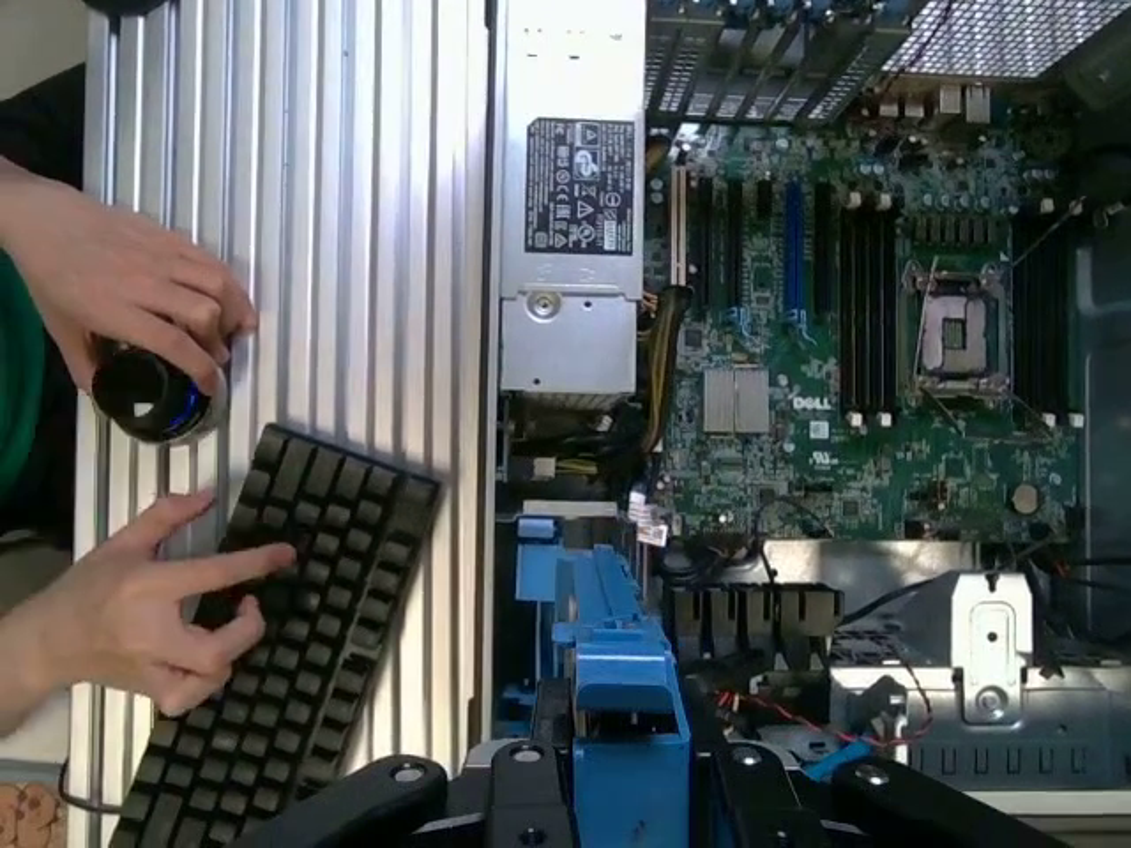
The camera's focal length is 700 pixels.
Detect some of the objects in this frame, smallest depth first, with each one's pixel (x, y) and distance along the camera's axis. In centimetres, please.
blue plastic bracket: [631, 746], 10.3 cm
black keyboard: [276, 734], 43.9 cm
green computer motherboard: [877, 338], 47.7 cm

